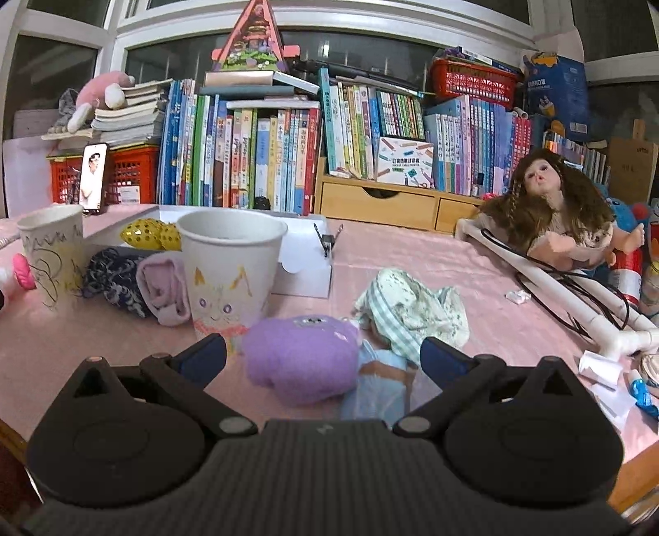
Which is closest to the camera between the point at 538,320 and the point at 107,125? The point at 538,320 and the point at 107,125 differ in depth, and the closer of them is the point at 538,320.
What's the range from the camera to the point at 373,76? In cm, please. The estimated depth of the point at 373,76 from the camera is 60.1cm.
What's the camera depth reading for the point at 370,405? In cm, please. Looking through the camera, the point at 370,405 is about 16.4cm away.
